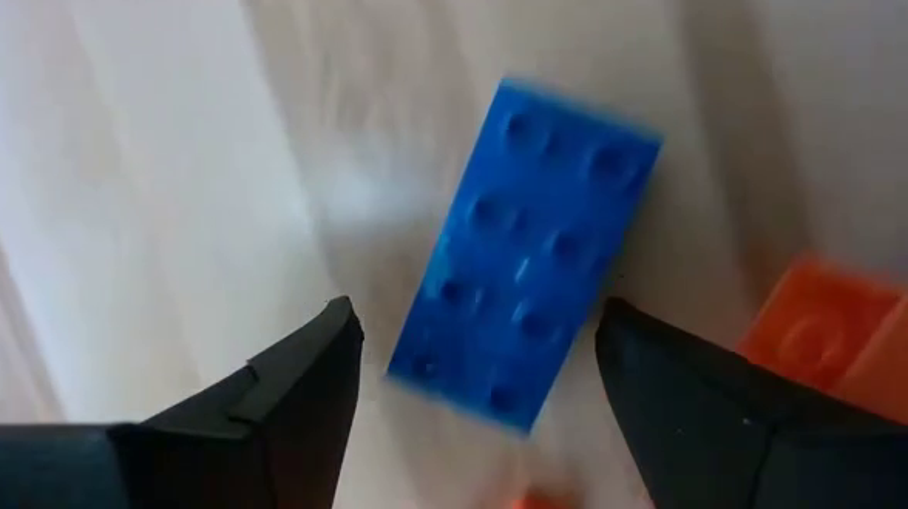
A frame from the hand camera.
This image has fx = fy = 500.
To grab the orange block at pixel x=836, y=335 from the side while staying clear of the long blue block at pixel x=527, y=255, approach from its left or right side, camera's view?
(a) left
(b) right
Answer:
b
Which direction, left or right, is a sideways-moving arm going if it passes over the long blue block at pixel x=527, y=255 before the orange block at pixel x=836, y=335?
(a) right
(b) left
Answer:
a
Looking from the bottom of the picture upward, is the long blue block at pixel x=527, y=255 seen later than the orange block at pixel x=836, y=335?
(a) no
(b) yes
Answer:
b
